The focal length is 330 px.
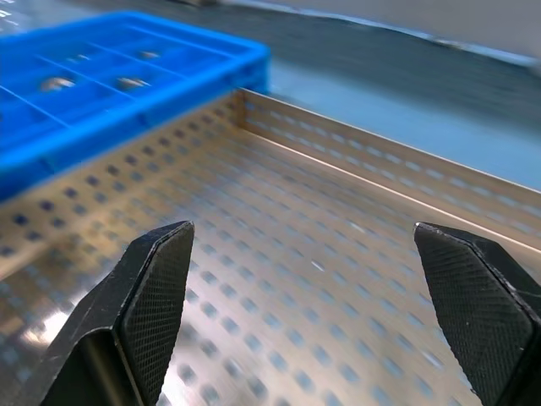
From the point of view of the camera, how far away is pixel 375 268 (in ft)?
0.660

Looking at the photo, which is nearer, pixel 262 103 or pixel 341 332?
pixel 341 332

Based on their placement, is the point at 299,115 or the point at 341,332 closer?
the point at 341,332

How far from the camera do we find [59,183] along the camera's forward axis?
0.654 feet

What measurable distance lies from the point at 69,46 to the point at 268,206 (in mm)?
317

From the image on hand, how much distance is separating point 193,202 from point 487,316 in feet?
0.659

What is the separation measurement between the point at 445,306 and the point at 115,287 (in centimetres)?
7.8

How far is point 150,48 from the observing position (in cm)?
39.1

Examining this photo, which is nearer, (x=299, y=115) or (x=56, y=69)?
(x=299, y=115)

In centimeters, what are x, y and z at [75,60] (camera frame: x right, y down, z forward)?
(-21.6, -16.4, 37.4)

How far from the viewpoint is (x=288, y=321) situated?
6.93 inches

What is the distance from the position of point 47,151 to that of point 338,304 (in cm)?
18.3

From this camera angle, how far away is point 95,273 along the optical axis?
19.7 centimetres

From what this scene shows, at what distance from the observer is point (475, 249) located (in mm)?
74

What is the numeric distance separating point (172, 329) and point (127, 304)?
21mm

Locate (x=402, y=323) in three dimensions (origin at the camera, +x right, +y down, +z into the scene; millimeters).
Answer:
(73, 63, 175)

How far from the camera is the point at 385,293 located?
0.189 m

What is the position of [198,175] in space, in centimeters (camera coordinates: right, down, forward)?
(-5.3, -2.3, 26.3)

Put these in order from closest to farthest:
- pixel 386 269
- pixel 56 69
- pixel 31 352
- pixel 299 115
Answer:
1. pixel 31 352
2. pixel 386 269
3. pixel 299 115
4. pixel 56 69

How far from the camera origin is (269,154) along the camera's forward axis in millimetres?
286

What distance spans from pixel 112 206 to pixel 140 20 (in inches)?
11.12

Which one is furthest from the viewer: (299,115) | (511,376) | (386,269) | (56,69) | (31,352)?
(56,69)

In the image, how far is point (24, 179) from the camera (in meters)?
0.182
